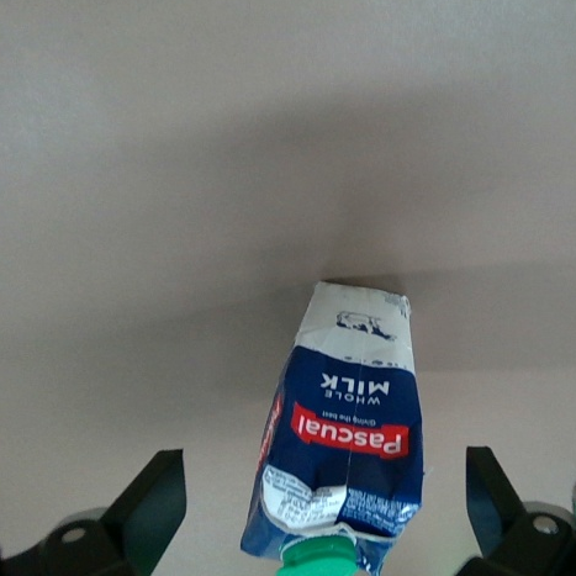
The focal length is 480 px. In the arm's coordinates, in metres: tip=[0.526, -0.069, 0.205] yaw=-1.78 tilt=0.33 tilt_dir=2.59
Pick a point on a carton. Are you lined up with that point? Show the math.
Carton: pixel (343, 464)
Where the gripper would land: (371, 246)
Error right in the picture: about 0.002 m
Error up in the picture: about -0.030 m
Picture right, in the arm's axes = (cos(yaw), sin(yaw)) = (cos(-1.78), sin(-1.78)) = (-0.208, -0.978)
Picture up, in the arm's axes = (-sin(yaw), cos(yaw)) = (0.978, -0.208)
Move = error right * picture right + error up * picture up = 0.002 * (-0.208, -0.978) + (-0.030) * (0.978, -0.208) = (-0.030, 0.004) m
Target = tip + move = (0.526, -0.069) + (-0.030, 0.004) = (0.496, -0.065) m
Length of the move = sqrt((-0.030)^2 + 0.004^2) = 0.030 m
Lined up (within 0.02 m)? 0.030 >= 0.02, so no
